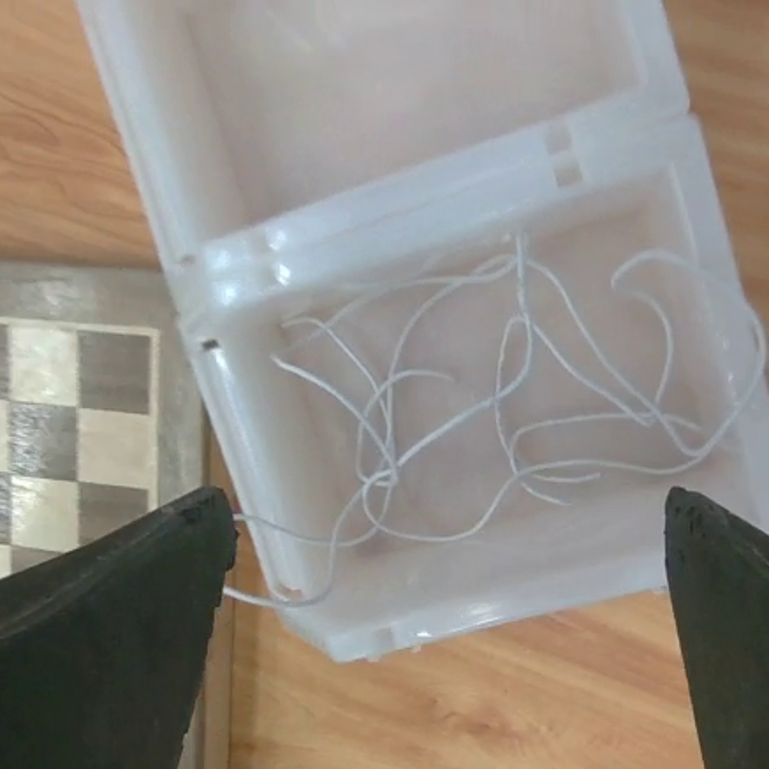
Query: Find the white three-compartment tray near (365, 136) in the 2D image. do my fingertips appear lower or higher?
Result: In the 2D image, the fingertips appear lower than the white three-compartment tray near (365, 136).
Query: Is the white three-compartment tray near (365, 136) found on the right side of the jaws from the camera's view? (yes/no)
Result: No.
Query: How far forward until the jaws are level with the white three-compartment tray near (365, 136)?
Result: 18.1 cm along the approach axis.
